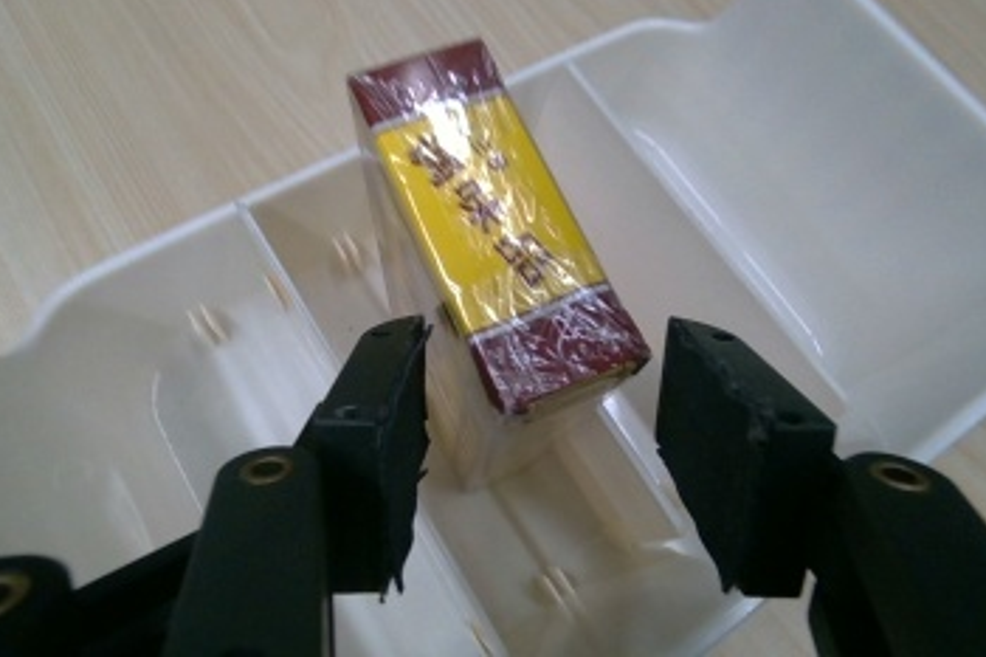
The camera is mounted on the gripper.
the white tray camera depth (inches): 8
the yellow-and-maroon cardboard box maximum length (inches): 2
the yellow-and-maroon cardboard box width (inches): 1
